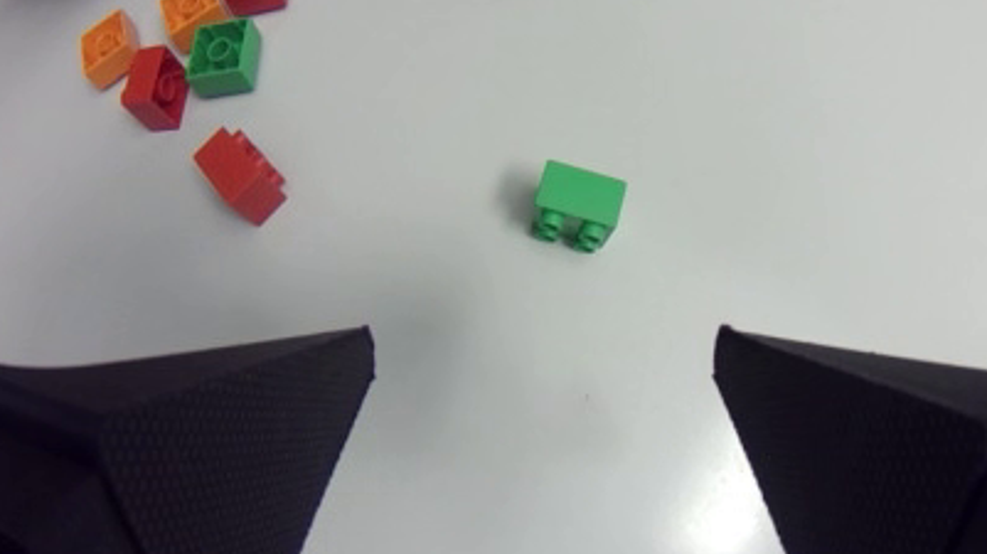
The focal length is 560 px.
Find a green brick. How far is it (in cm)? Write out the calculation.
Position in the image: (579, 203)
Opposite edges: (536, 196), (619, 220)
Span in the image = √((619 - 536)² + (220 - 196)²) = 86 px
Physical span ≈ 3.2 cm
Distance = focal length × physical span / span in the image = 560 × 3.2 / 86 = 20.8 cm
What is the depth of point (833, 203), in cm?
25.0
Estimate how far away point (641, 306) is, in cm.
22.7
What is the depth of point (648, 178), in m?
0.246
